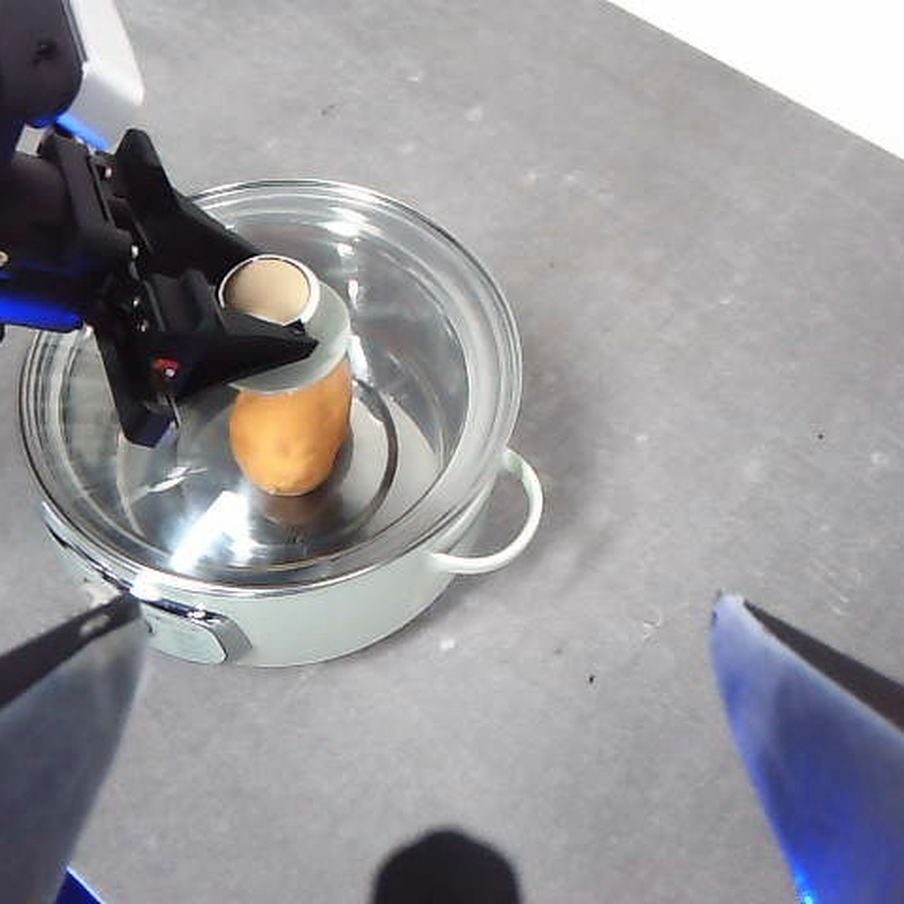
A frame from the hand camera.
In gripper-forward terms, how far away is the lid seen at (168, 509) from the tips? Around 32.2 cm to go.
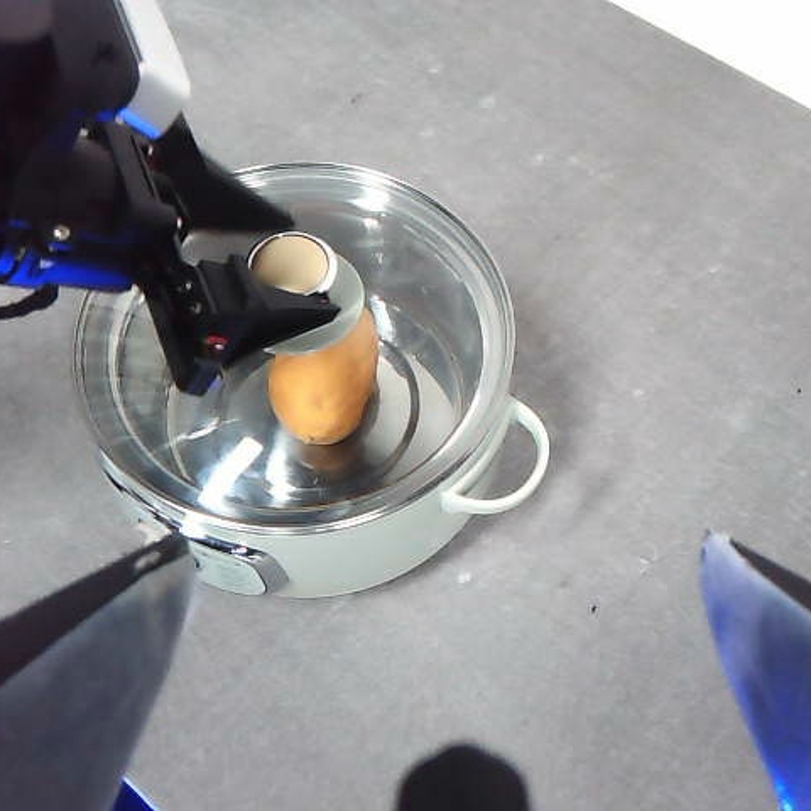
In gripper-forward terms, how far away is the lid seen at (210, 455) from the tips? Around 32.1 cm to go.
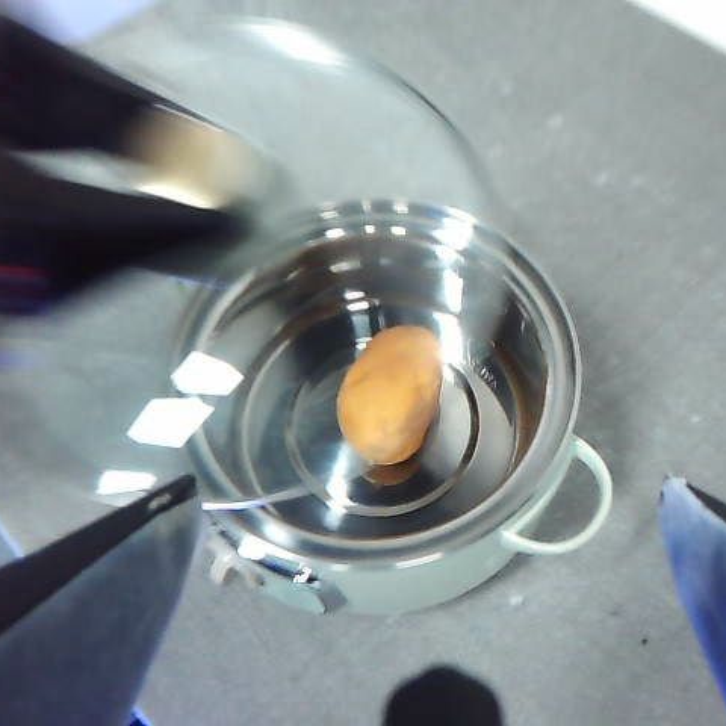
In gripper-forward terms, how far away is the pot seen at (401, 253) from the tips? Around 32.8 cm to go.
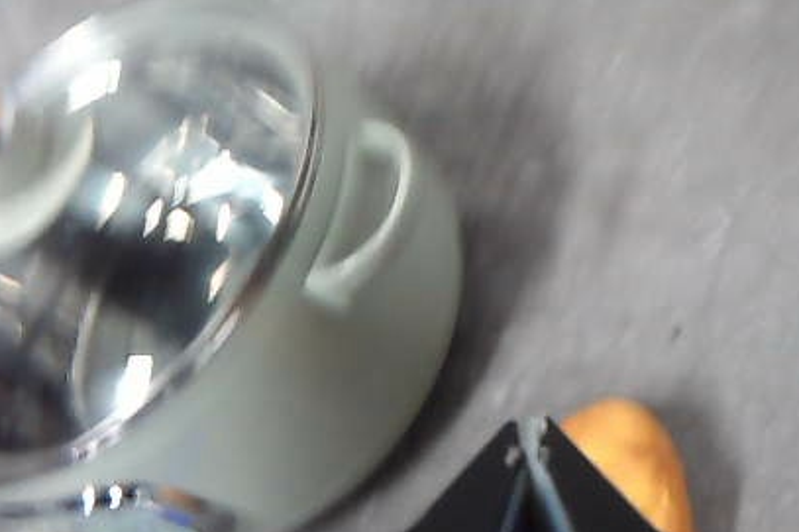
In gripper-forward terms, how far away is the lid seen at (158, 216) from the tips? Around 33.2 cm to go.
